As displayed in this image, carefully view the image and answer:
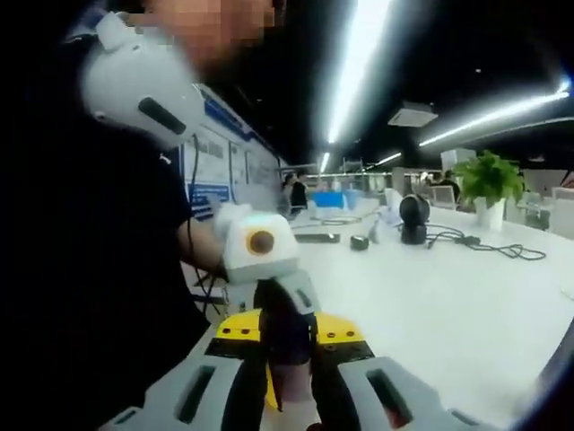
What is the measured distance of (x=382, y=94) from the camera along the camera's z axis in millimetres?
2496

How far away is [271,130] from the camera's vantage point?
423.9 cm

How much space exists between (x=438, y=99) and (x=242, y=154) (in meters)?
3.754

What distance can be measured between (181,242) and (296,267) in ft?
0.815

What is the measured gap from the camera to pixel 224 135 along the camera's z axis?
2.446 m

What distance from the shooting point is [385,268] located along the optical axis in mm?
335

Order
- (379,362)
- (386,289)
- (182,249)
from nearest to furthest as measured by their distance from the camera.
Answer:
(379,362) → (386,289) → (182,249)

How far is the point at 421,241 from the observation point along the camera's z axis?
440mm

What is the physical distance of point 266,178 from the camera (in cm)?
448.0

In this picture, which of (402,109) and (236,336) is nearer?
(236,336)

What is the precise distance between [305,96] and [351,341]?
11.427 ft

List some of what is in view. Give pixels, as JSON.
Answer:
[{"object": "green potted plant", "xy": [489, 184]}]

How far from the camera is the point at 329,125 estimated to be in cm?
396.0

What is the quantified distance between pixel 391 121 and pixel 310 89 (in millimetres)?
1906

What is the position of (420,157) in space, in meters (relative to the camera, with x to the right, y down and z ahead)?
(3.358, -1.743, 4.168)

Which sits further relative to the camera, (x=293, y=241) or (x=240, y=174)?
(x=240, y=174)

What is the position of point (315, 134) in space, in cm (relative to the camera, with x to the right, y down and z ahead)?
(47.9, -225.8, 453.6)

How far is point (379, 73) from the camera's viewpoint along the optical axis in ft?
6.298
